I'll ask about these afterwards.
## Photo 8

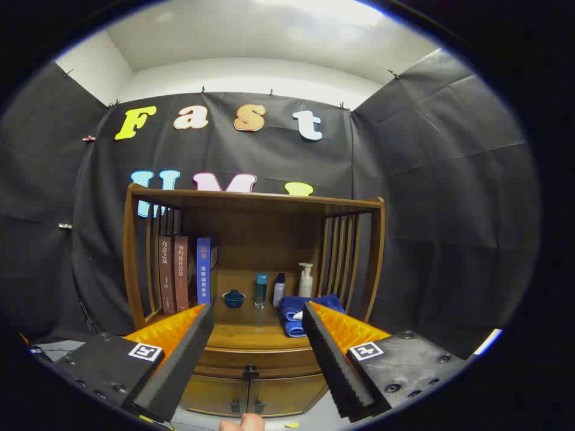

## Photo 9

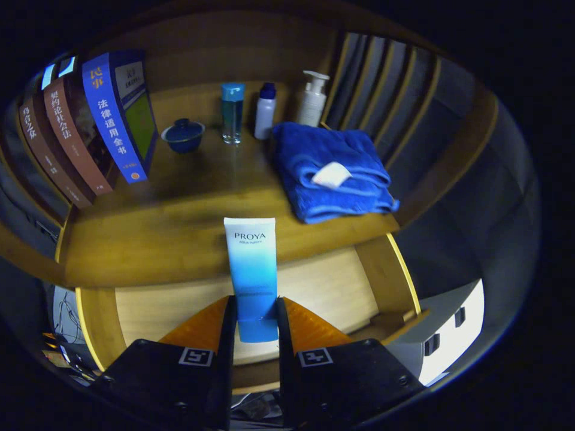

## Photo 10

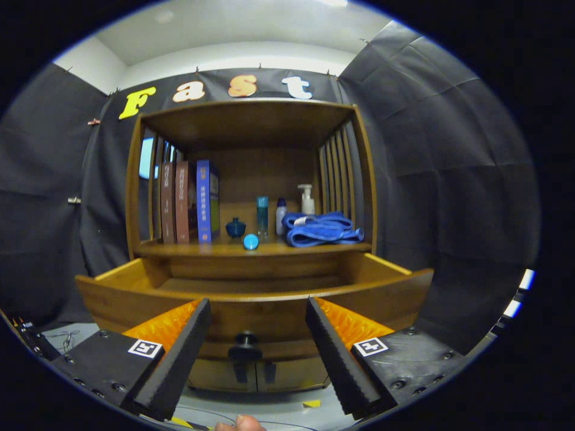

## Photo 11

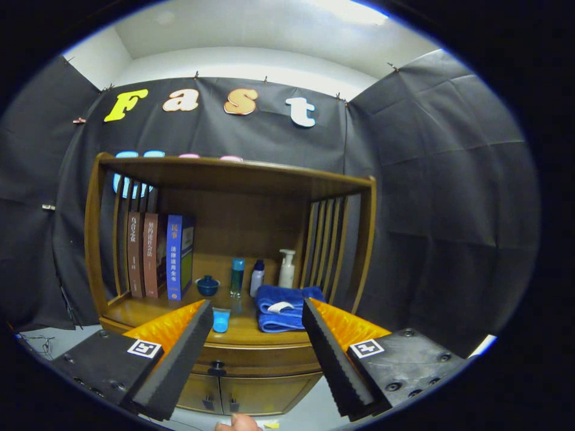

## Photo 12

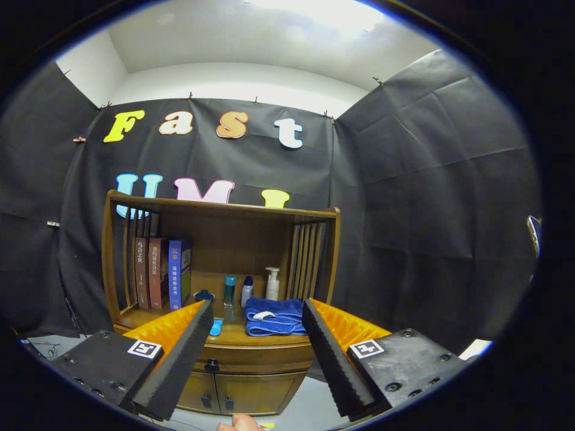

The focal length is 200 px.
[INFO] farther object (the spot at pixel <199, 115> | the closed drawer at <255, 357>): The spot at pixel <199, 115>
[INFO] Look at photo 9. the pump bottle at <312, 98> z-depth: 29.5 cm
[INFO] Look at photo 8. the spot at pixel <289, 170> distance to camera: 108.2 cm
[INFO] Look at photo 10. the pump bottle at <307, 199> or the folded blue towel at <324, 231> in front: The folded blue towel
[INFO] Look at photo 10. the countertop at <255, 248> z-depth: 41.4 cm
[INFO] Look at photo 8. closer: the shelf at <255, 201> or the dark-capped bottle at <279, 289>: The shelf
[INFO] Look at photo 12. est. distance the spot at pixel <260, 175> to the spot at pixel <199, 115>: 64.3 cm
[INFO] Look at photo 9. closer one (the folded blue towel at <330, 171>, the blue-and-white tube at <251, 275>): The blue-and-white tube
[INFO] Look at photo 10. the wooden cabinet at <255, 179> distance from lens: 70.8 cm
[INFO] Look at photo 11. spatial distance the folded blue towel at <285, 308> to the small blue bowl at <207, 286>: 24.6 cm
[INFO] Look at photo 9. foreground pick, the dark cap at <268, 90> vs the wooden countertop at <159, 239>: The wooden countertop
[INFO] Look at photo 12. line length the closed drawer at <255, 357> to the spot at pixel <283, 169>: 107.8 cm
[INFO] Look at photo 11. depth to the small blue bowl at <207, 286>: 48.5 cm
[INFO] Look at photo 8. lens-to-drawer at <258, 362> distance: 32.2 cm
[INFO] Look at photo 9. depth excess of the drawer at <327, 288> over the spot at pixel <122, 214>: 12.2 cm
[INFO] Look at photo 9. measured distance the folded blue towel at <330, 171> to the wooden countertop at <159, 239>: 23.4 cm
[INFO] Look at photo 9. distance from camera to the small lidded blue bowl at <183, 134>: 25.9 cm
